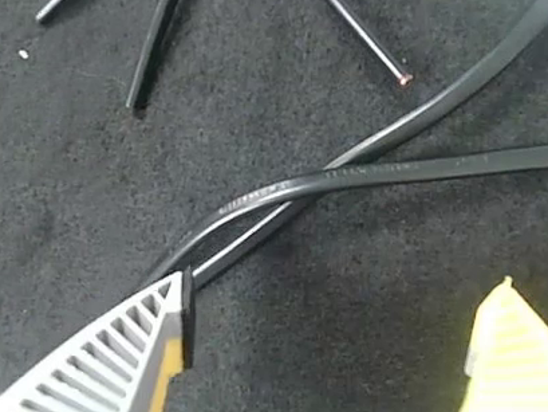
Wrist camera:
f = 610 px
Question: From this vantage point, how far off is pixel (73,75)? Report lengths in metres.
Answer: 0.153 metres

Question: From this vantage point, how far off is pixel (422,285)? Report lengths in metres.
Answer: 0.135 metres

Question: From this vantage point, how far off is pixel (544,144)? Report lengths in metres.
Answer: 0.133 metres

